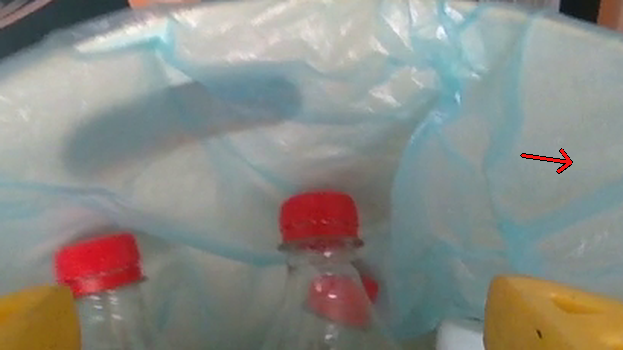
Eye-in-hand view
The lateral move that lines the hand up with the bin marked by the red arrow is 8 centimeters to the right.
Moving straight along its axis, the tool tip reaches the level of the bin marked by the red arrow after 6 centimeters.
